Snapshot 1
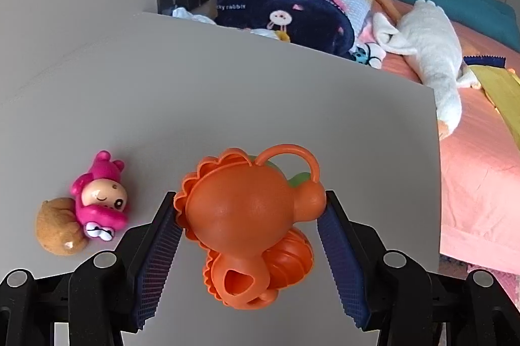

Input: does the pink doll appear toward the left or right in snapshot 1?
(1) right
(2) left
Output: (2)
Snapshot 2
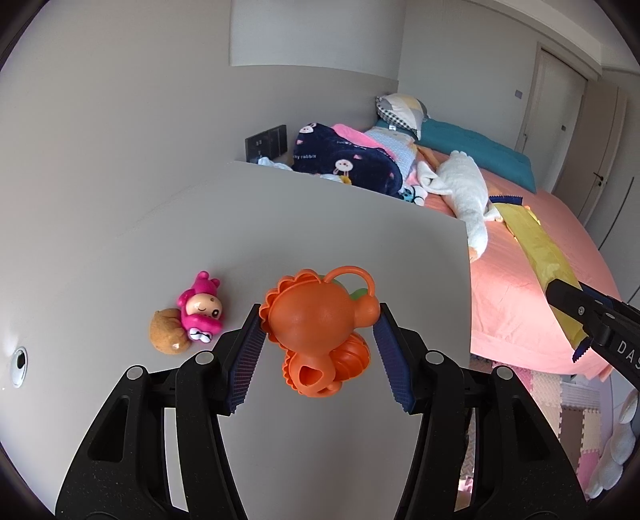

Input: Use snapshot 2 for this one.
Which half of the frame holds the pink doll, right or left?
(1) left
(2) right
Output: (1)
